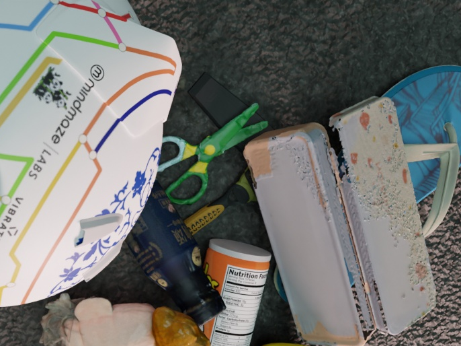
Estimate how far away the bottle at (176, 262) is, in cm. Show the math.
Endpoints: (143, 208), (212, 318)
Actual size ≈ 12.0 cm
Size in pixels = √((212 - 143)² + (318 - 208)²) = 130 px
Focal length ≈ 620 px
Depth = focal length × actual size / size in pixels = 620 × 12.0 / 130 = 57.2 cm
